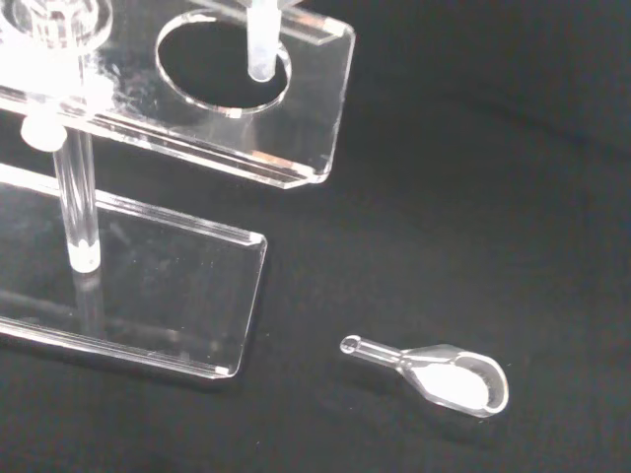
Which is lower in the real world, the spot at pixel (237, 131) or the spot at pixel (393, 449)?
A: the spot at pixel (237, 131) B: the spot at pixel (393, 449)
B
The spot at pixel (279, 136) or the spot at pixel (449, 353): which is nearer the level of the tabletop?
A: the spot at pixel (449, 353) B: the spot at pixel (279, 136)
A
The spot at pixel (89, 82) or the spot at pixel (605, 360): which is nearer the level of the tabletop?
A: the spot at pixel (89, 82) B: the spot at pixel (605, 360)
B
